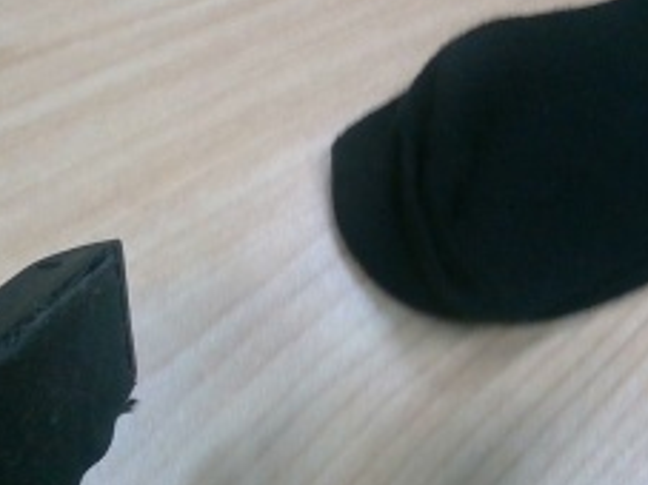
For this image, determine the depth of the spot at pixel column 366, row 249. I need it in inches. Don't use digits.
six inches
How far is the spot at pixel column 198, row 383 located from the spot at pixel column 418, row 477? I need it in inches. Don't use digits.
two inches
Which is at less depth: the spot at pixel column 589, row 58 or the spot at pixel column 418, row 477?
the spot at pixel column 418, row 477
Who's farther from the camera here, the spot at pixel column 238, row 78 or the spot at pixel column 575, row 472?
the spot at pixel column 238, row 78
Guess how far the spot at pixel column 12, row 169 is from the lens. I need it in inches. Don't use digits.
six inches
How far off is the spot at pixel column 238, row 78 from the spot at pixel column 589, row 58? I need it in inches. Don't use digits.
four inches
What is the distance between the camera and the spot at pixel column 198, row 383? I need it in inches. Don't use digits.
five inches
